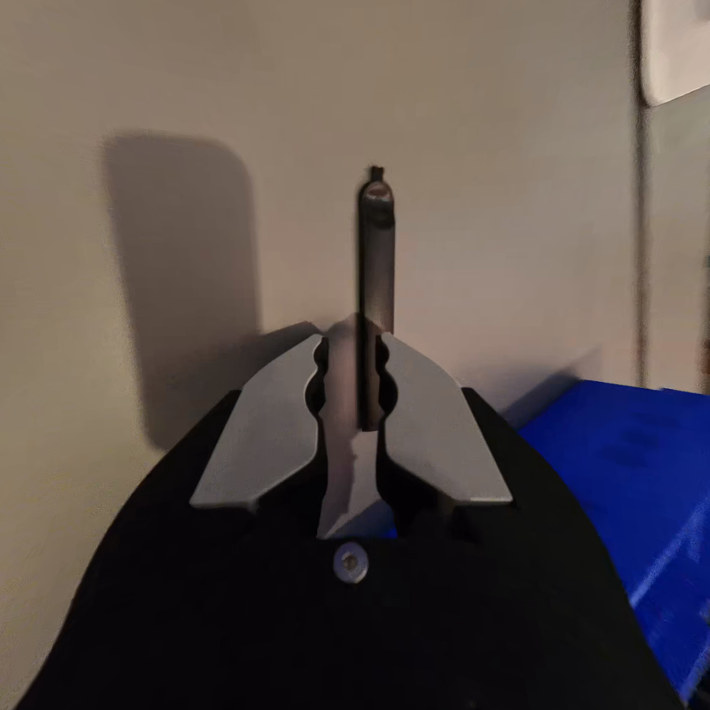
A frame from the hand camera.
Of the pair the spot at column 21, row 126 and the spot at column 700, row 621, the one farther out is the spot at column 700, row 621.
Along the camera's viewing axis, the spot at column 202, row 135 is 10.9 cm out.
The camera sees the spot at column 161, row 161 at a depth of 10.5 cm.
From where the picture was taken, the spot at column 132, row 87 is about 9.8 cm away.
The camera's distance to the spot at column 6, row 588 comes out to 10.9 cm.
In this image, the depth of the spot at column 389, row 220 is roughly 14.9 cm.
